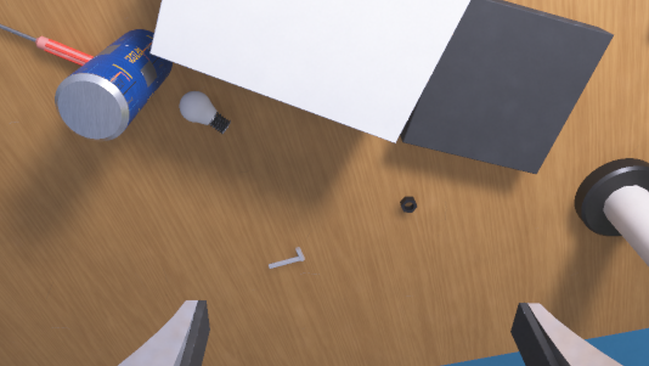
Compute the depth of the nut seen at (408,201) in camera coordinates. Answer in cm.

55

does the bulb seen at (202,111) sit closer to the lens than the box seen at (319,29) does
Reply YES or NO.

NO

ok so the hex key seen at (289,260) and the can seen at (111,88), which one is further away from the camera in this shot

hex key

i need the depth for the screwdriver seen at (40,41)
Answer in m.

0.45

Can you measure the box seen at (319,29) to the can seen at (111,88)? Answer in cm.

15

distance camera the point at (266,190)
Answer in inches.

22

